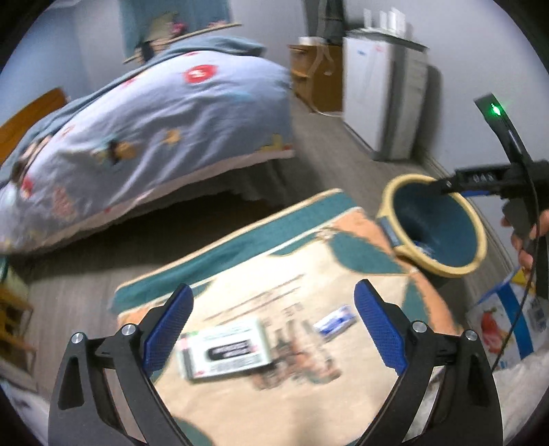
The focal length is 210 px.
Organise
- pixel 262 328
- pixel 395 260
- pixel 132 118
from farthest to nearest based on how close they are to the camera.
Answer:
pixel 132 118
pixel 395 260
pixel 262 328

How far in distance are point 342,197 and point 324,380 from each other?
1.088 feet

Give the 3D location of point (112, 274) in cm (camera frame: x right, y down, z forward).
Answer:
(-60.8, 18.0, 60.7)

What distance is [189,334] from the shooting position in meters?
0.257

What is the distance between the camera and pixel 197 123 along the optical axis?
15.52 inches

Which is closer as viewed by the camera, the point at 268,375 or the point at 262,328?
the point at 268,375

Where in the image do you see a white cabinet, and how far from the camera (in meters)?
(381, 100), 0.660 meters

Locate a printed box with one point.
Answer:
[504, 319]

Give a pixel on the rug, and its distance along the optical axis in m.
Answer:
[261, 274], 0.330 m

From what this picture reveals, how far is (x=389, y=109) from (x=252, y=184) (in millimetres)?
651

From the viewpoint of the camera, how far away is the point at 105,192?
464 millimetres

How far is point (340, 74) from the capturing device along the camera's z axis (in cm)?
103.1

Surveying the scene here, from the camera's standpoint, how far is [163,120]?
1.283ft

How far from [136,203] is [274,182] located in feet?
1.291

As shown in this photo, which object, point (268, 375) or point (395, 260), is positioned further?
point (395, 260)

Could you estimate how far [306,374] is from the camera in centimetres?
22.7

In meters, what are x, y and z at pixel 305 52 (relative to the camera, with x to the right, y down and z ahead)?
(0.190, -1.091, 0.977)

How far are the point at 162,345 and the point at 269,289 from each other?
24.9 cm

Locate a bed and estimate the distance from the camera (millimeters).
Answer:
[148, 113], 384 millimeters

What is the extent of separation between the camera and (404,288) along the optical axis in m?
0.279

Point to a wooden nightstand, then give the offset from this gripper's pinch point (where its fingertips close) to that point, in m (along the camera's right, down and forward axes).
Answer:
(316, 75), offset (0.258, -0.975, 0.925)

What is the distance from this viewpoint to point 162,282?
32.3 centimetres
